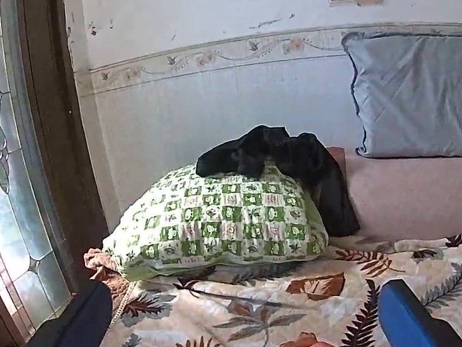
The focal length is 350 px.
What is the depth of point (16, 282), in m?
0.916
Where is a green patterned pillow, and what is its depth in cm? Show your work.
Location: (191, 222)
Endpoints: (208, 177), (218, 264)
Apparent size = sqrt((218 - 208)^2 + (264 - 177)^2) = 88 px
Real size: about 21.6 cm
Depth = focal length * real size / apparent size = 350 * 21.6 / 88 = 85.9 cm
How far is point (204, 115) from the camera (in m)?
1.206
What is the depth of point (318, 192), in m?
0.925
